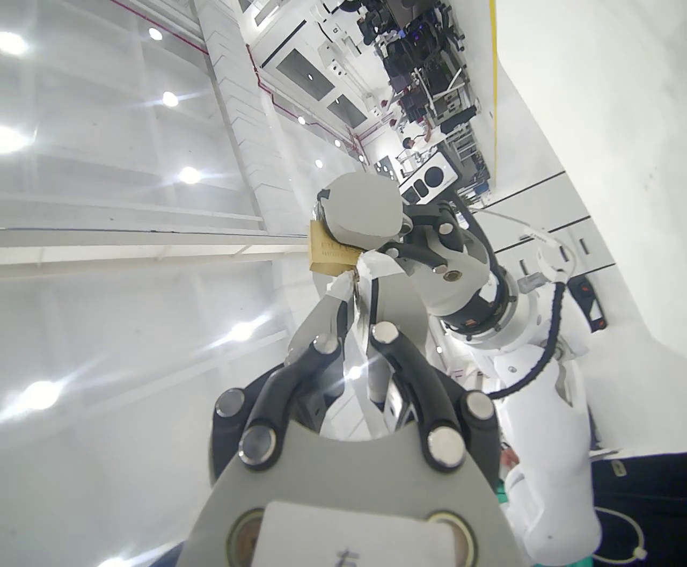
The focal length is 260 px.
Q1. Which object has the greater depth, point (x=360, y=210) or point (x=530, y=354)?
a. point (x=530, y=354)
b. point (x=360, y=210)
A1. a. point (x=530, y=354)

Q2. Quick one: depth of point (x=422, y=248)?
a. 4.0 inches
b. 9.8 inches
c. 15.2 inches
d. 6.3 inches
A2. d. 6.3 inches

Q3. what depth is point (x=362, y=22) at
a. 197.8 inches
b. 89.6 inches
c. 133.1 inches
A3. c. 133.1 inches

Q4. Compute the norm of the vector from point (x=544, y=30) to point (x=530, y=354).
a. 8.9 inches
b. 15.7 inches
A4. b. 15.7 inches

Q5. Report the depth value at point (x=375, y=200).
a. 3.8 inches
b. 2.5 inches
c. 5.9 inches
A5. c. 5.9 inches

